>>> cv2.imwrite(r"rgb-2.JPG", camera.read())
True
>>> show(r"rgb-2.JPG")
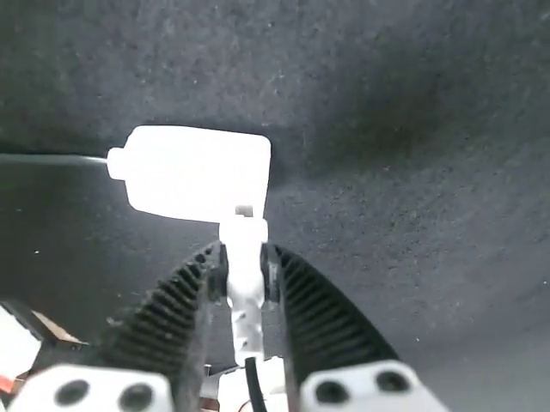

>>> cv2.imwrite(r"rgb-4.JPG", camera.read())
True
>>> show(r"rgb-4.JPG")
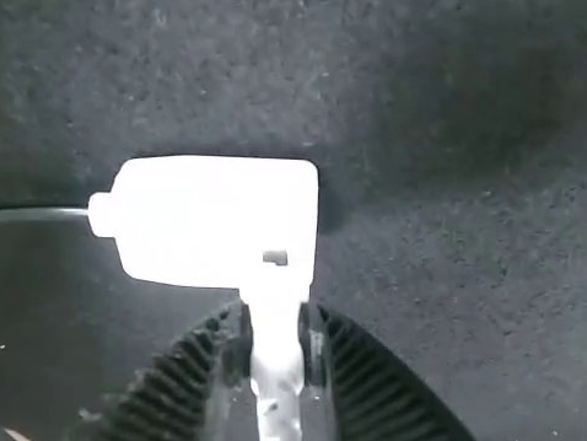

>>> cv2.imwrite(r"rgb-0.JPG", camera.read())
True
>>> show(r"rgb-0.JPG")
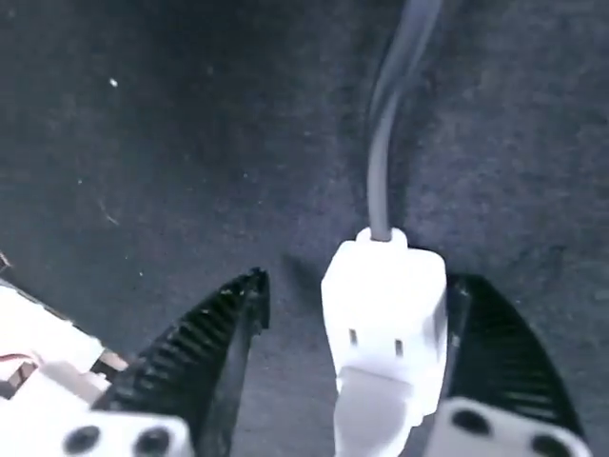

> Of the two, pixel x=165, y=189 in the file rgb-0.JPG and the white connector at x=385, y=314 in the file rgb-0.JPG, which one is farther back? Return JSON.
{"estimate": "pixel x=165, y=189 in the file rgb-0.JPG"}
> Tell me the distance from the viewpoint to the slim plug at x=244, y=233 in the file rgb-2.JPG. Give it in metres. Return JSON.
{"estimate_m": 0.126}
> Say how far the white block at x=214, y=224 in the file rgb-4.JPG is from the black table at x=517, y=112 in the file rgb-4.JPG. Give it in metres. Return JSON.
{"estimate_m": 0.077}
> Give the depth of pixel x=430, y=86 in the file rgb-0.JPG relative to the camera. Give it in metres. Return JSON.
{"estimate_m": 0.085}
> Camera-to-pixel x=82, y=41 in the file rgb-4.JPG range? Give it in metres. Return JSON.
{"estimate_m": 0.122}
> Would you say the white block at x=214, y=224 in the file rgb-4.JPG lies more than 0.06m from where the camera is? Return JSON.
{"estimate": true}
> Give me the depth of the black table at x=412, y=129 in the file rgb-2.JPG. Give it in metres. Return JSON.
{"estimate_m": 0.138}
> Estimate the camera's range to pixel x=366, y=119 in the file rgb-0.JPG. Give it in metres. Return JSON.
{"estimate_m": 0.091}
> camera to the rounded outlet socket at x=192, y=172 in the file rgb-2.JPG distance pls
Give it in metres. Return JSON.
{"estimate_m": 0.134}
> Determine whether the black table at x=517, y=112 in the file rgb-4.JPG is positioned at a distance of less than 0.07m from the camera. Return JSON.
{"estimate": false}
